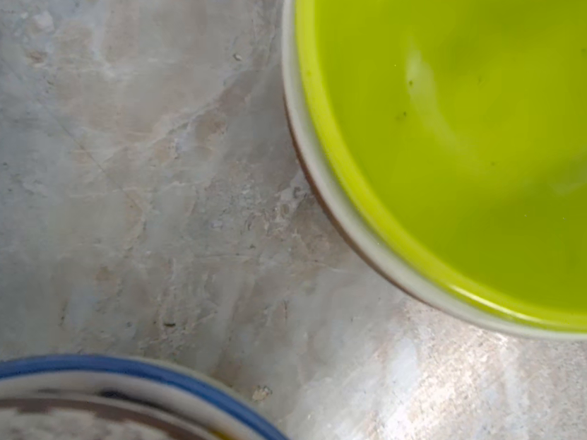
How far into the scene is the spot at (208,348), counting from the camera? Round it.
around 16cm

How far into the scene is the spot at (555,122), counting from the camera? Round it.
around 13cm

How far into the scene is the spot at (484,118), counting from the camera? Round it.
around 14cm

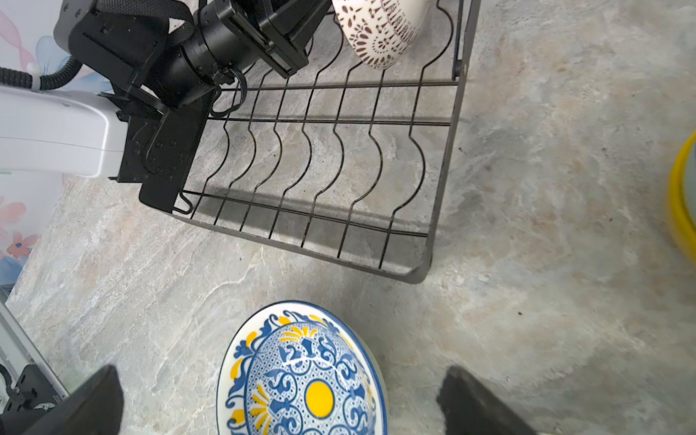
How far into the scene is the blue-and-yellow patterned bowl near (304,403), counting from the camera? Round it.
around 27cm

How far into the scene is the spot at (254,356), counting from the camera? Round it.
around 26cm

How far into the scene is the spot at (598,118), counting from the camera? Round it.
around 29cm

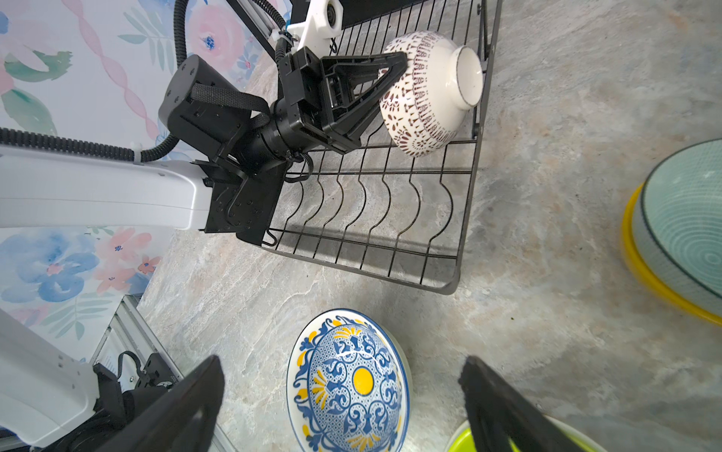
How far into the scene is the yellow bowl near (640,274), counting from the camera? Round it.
around 18cm

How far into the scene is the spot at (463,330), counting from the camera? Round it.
around 26cm

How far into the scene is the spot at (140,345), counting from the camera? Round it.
around 51cm

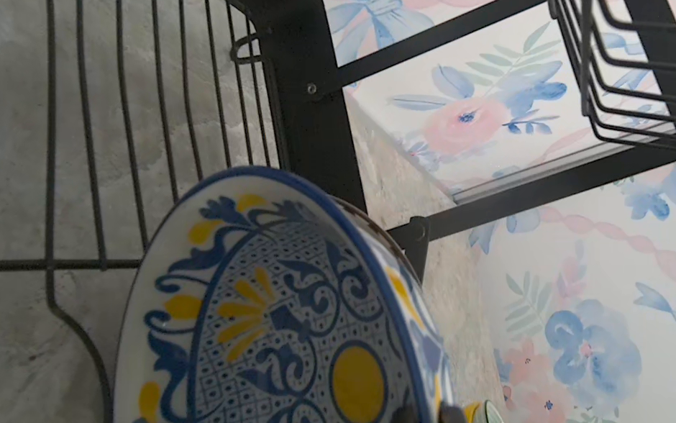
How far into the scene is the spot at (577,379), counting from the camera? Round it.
around 70cm

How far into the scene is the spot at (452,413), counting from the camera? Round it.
around 9cm

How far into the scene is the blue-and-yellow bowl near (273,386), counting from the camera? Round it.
around 15cm

